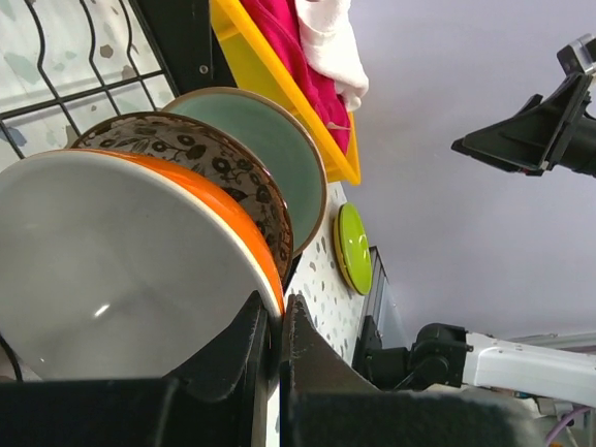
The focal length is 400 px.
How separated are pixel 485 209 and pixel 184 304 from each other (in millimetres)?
714

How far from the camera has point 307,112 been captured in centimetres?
45.4

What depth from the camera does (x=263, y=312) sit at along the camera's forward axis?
0.389 ft

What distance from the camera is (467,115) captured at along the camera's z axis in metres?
0.69

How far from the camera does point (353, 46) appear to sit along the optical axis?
1.803 ft

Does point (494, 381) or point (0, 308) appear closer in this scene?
point (0, 308)

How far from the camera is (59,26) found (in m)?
0.24

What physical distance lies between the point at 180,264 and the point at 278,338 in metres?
0.08

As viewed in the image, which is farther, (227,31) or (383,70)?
(383,70)

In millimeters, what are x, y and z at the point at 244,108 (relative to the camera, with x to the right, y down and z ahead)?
(-30, -65, 230)

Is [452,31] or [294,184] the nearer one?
[294,184]

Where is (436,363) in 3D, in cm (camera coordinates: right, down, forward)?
(18.4, 18.7, 52.6)

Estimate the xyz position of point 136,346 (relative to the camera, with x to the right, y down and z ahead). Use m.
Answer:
(-0.067, 0.051, 0.164)

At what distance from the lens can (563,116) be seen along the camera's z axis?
0.40 metres

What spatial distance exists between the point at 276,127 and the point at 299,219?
0.06 meters

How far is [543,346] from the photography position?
816 millimetres

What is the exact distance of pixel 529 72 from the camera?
2.106 ft

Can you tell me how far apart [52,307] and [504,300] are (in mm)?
864

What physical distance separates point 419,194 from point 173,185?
71.8cm

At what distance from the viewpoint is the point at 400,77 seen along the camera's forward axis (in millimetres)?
694

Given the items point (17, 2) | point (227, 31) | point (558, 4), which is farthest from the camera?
point (558, 4)

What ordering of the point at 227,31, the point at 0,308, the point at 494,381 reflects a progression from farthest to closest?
1. the point at 494,381
2. the point at 227,31
3. the point at 0,308

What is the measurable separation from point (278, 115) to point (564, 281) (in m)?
0.78
